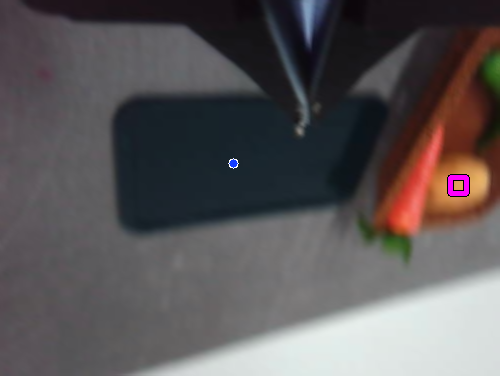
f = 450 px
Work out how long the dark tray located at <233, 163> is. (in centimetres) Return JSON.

{"result_cm": 27.1}

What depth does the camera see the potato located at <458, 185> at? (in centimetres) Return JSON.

{"result_cm": 52.2}

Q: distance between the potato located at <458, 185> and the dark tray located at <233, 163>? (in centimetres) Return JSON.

{"result_cm": 25.7}

